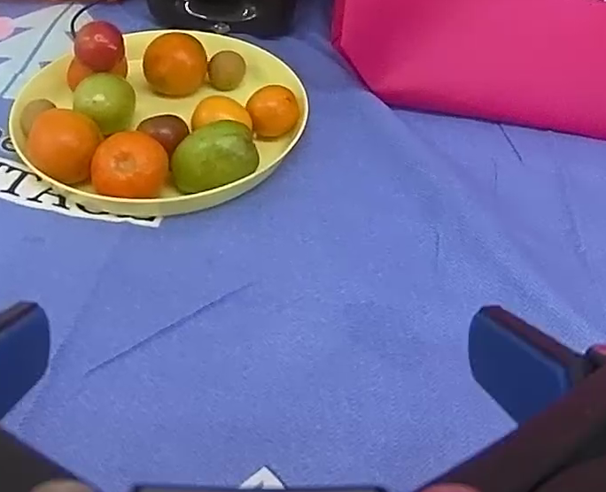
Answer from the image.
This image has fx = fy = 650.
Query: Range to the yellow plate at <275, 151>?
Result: I'd say 38.2 cm.
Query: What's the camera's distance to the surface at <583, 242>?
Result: That's 36.3 cm.
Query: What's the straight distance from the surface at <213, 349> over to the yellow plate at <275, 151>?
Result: They're about 14.2 cm apart.
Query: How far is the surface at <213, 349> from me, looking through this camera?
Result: The surface at <213, 349> sits about 28.4 cm away.
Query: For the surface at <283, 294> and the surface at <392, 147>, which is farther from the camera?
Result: The surface at <392, 147> is more distant.
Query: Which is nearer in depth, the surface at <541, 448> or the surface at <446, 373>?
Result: The surface at <541, 448> sits closer.
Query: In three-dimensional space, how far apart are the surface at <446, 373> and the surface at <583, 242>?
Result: Best guess: 13.9 cm.
